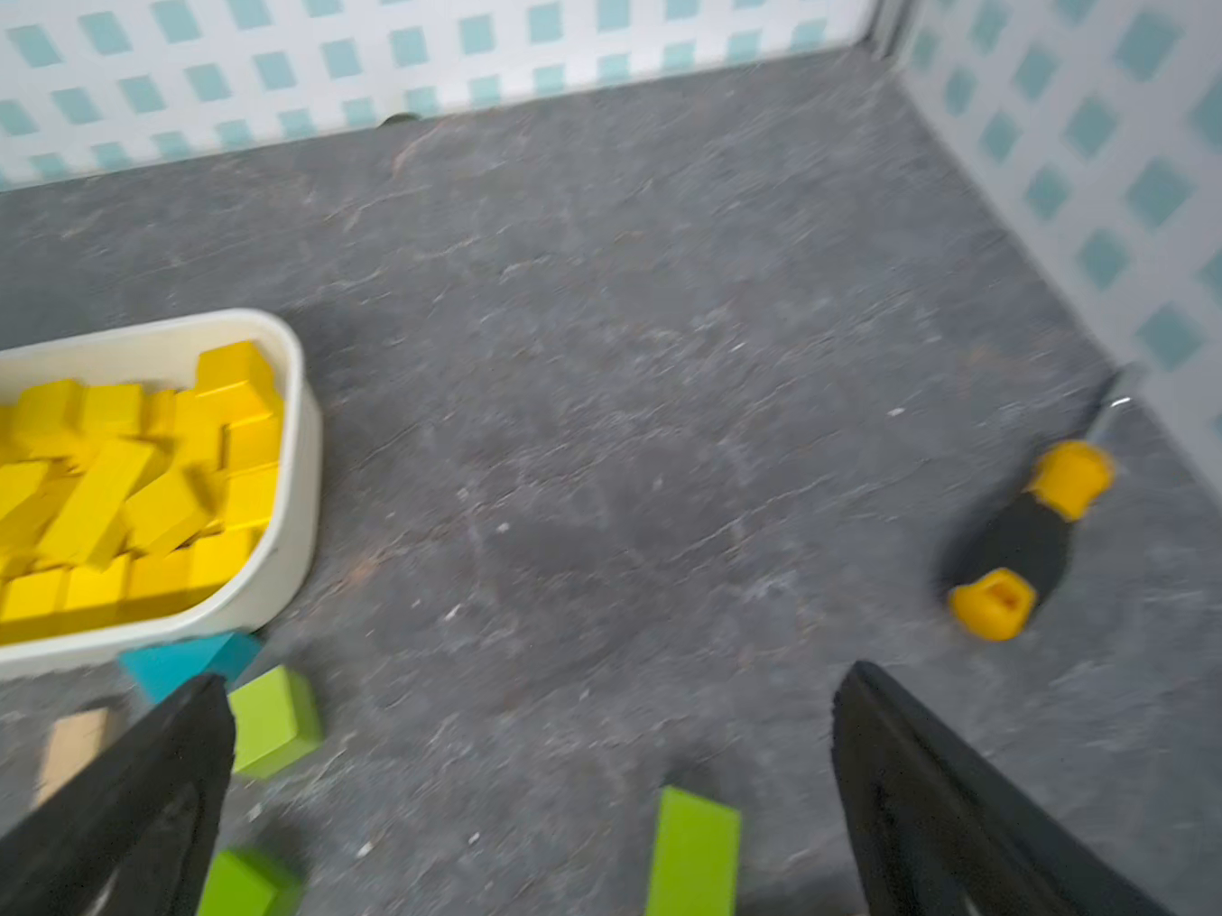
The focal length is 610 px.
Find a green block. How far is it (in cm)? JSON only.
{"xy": [691, 895], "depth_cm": 21.5}
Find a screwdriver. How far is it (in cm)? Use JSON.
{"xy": [1004, 576], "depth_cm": 26.9}
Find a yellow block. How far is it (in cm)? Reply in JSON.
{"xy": [234, 376], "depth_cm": 33.5}
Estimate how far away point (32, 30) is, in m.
0.505
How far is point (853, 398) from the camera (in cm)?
35.2
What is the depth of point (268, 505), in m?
0.314
